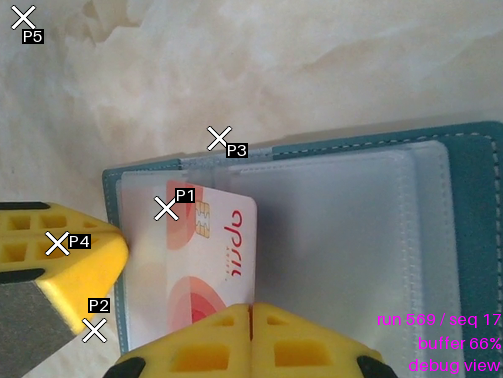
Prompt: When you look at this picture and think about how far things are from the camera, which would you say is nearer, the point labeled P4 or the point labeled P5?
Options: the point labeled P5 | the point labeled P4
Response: the point labeled P4

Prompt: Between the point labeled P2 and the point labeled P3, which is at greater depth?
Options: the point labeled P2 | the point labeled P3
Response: the point labeled P2

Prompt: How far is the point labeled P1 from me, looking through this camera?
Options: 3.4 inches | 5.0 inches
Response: 5.0 inches

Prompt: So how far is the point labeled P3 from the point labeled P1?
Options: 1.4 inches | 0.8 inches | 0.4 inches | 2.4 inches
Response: 1.4 inches

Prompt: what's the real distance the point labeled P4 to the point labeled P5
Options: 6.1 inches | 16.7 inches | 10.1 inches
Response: 6.1 inches

